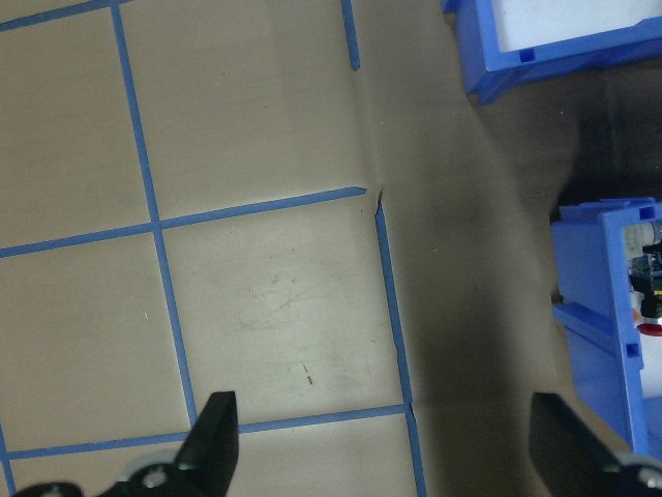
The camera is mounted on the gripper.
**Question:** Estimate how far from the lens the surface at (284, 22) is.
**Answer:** 486 millimetres

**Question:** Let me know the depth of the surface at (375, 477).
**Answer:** 520 millimetres

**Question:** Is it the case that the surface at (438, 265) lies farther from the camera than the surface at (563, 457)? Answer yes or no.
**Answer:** yes

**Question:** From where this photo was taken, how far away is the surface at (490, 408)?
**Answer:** 500 millimetres

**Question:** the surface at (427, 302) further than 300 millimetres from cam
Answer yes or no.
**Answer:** yes

